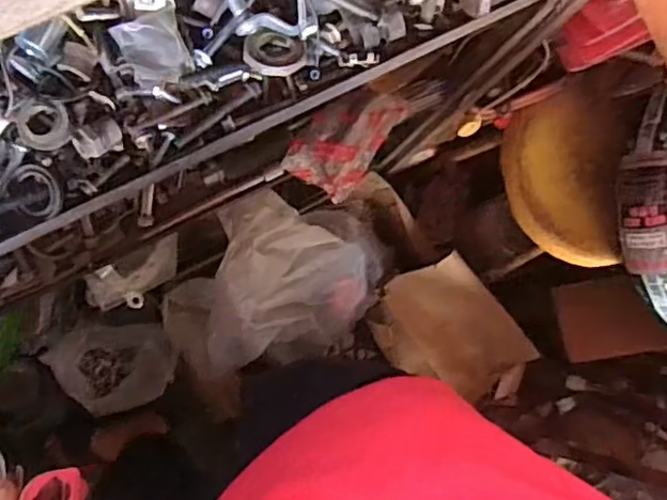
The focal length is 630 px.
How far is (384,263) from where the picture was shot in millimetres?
1087

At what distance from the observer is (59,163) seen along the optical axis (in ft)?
1.429

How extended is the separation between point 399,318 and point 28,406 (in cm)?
64.0

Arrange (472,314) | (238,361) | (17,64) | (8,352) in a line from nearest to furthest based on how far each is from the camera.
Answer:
1. (17,64)
2. (8,352)
3. (238,361)
4. (472,314)

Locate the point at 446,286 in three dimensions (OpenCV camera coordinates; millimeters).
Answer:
(180, 63, 1055)

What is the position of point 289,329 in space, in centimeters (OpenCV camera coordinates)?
(-7.8, 13.6, 105.6)

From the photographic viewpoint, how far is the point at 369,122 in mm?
733

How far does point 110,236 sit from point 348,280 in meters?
0.436

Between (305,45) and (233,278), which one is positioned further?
(233,278)

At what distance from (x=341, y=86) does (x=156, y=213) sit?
30.7cm

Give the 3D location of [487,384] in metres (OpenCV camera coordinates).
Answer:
(0.271, 0.243, 1.149)

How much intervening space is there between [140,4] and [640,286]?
76.4cm

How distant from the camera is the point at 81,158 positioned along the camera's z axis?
43.7cm

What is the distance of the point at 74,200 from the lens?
427 mm

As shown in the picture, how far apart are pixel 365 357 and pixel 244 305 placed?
16.44 inches

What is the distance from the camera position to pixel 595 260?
3.126 ft

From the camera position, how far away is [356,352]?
1.200 meters

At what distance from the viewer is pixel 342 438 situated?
0.412m

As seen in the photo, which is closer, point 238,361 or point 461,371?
point 238,361

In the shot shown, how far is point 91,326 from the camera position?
948mm

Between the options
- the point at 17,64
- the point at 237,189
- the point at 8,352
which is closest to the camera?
the point at 17,64

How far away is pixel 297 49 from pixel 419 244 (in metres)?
0.670

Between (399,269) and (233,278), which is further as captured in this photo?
(399,269)
